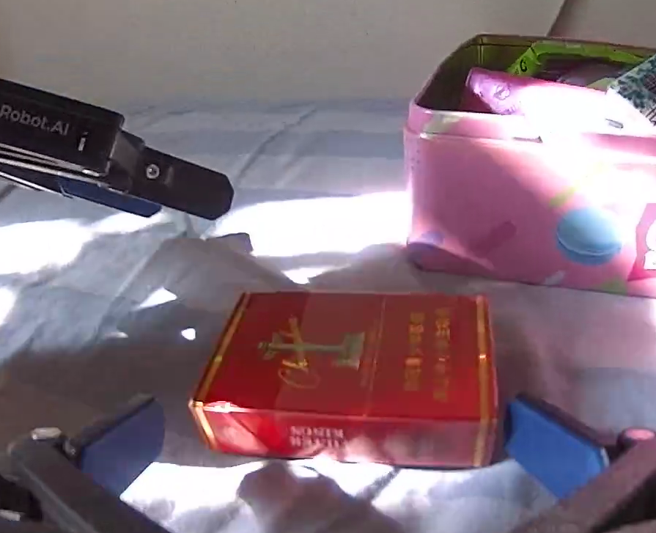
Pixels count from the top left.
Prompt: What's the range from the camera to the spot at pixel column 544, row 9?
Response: roughly 45.4 cm

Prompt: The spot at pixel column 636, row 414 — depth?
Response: roughly 16.0 cm

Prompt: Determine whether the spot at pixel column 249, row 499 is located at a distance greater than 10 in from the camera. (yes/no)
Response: no

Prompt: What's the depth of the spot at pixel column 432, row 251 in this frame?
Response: roughly 24.3 cm

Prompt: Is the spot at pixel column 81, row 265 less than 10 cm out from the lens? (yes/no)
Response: no

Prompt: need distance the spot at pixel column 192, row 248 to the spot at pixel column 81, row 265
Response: roughly 6.7 cm

